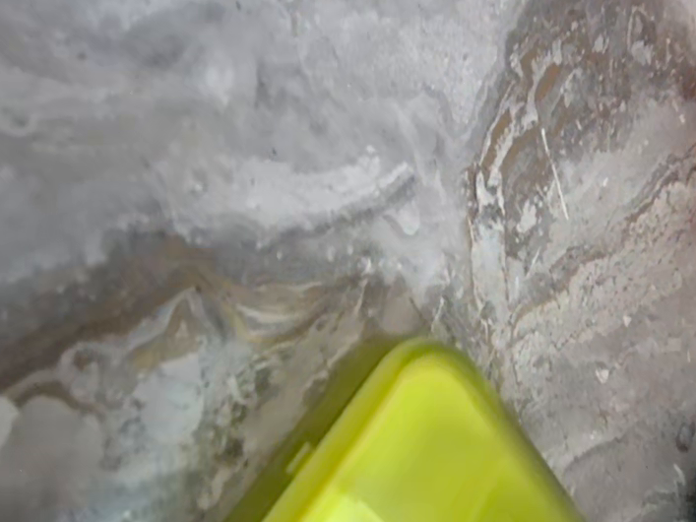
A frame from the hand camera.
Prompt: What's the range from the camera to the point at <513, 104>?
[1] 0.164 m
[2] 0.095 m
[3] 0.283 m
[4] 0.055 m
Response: 1

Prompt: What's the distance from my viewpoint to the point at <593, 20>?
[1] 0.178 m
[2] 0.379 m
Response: 1

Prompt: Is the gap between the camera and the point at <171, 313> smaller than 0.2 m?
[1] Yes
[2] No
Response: 1

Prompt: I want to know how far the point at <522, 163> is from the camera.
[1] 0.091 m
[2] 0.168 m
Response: 2

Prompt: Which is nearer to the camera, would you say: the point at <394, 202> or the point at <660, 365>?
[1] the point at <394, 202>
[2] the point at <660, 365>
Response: 1

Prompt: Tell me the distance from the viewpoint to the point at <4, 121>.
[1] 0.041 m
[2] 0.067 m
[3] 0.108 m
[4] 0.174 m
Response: 3

